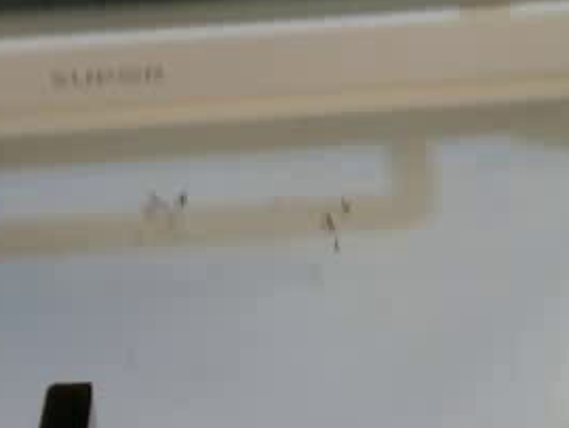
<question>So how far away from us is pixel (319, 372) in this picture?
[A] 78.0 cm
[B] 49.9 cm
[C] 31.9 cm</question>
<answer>B</answer>
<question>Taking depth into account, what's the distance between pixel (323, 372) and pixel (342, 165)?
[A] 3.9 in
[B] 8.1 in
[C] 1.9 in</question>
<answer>A</answer>
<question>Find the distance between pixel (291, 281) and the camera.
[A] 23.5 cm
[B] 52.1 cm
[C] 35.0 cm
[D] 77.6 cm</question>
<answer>B</answer>
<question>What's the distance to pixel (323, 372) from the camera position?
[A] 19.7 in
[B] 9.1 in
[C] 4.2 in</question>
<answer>A</answer>
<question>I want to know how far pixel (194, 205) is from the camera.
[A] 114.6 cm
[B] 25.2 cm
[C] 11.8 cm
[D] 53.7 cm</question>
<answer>D</answer>
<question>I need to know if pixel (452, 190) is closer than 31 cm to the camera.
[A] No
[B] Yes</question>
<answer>A</answer>
